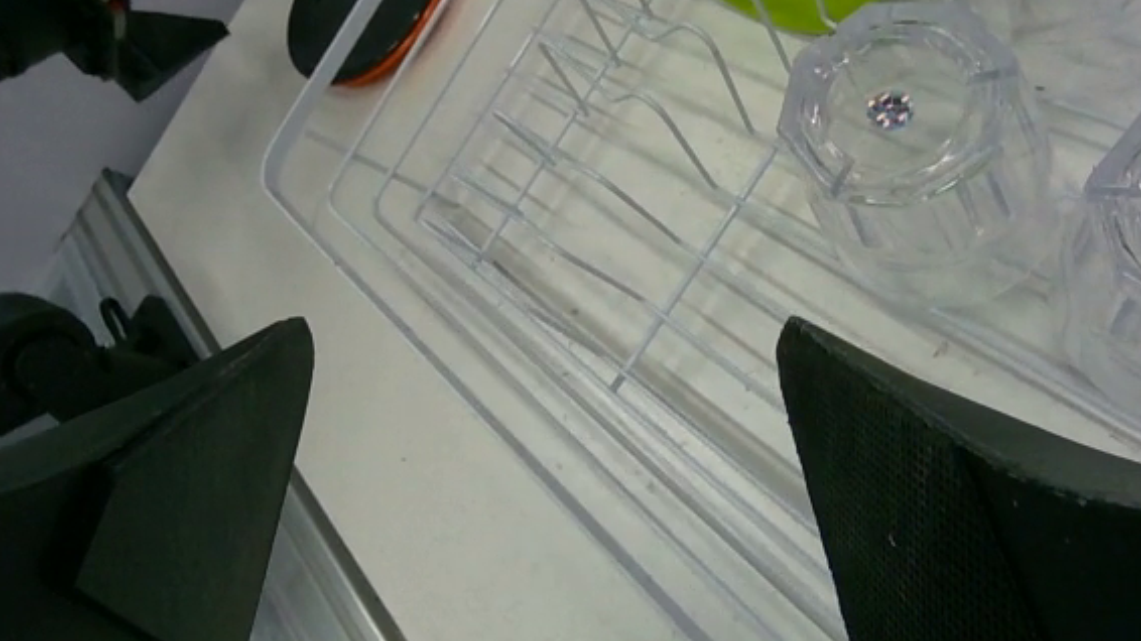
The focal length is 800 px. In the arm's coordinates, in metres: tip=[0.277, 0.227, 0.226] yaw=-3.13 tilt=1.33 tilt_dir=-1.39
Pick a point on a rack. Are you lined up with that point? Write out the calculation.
Rack: at (563, 202)
Spot straight below the gripper: (854, 435)
Error right in the picture: about -0.134 m
Error up in the picture: about 0.134 m
Picture right, in the arm's axes = (cos(yaw), sin(yaw)) = (cos(-3.13), sin(-3.13)) = (-1.000, -0.012)
Picture up, in the arm's axes = (-sin(yaw), cos(yaw)) = (0.012, -1.000)
Move = error right * picture right + error up * picture up = -0.134 * (-1.000, -0.012) + 0.134 * (0.012, -1.000) = (0.136, -0.132) m
Goal = tip + move = (0.277, 0.227) + (0.136, -0.132) = (0.413, 0.095) m
Distance to move = sqrt(0.136^2 + (-0.132)^2) = 0.190 m
Lined up (within 0.02 m)? 0.190 >= 0.02, so no
